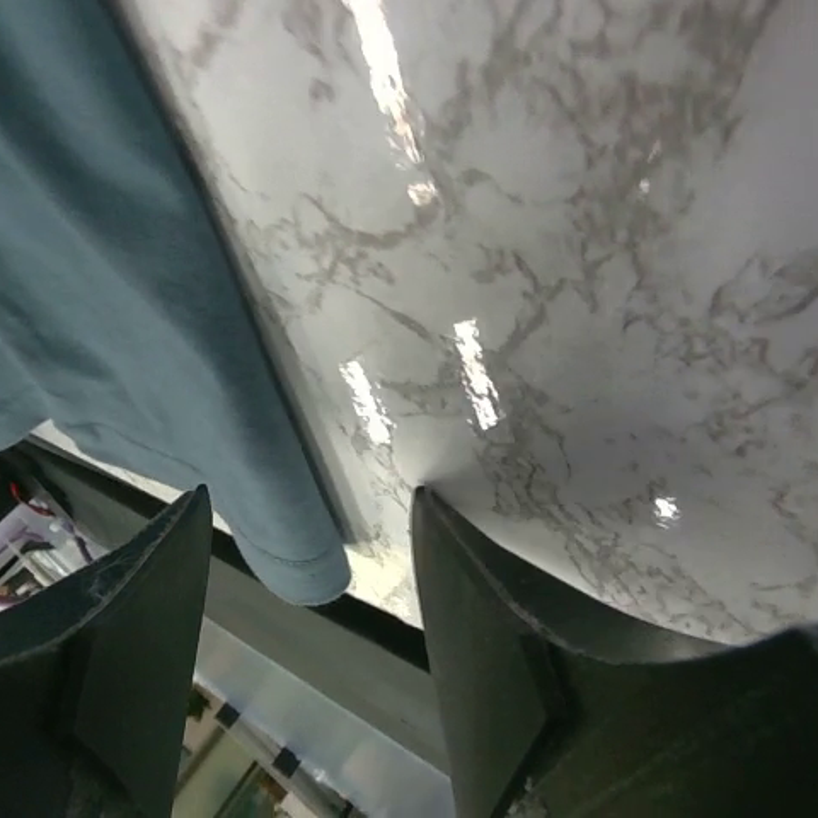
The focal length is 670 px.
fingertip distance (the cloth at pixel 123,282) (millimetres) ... 62
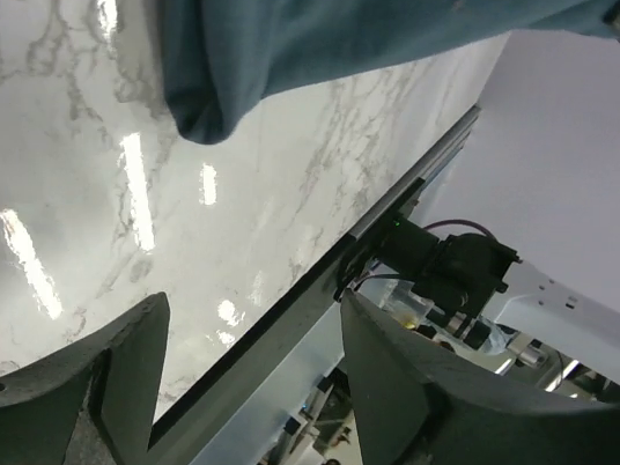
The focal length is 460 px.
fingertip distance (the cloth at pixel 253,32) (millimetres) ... 88
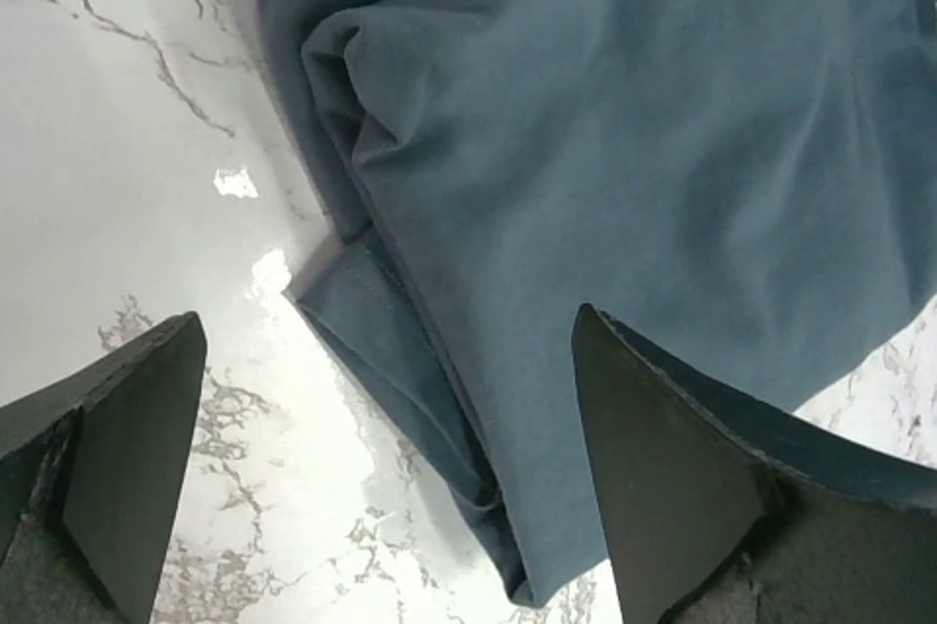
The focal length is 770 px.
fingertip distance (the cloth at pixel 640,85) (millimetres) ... 105
